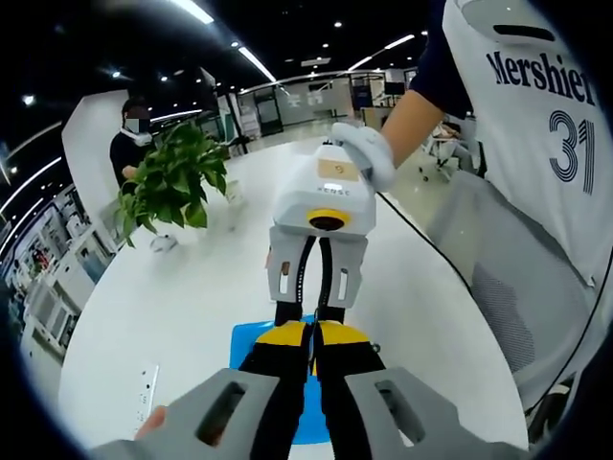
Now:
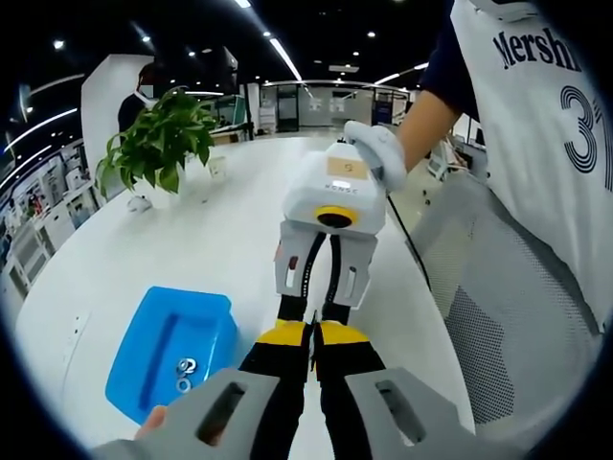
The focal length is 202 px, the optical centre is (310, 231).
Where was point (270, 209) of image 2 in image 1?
hidden
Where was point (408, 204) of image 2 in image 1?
[406, 182]
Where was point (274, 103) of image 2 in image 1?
[253, 109]
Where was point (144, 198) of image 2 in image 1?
[167, 237]
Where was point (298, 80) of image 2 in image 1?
[273, 82]
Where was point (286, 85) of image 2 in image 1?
[262, 89]
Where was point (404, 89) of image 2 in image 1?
[379, 70]
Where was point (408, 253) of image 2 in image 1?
[430, 242]
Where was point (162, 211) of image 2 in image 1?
[190, 246]
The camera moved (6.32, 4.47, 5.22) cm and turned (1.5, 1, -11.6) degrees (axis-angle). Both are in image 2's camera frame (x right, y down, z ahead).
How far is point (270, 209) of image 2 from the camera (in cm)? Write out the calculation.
In image 1: hidden, so can't triangulate
Estimated depth ≈ 46.5 cm
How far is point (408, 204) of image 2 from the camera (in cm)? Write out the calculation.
In image 1: (406, 182)
Lens distortion: too large to triangulate
Estimated depth ≈ 224.1 cm
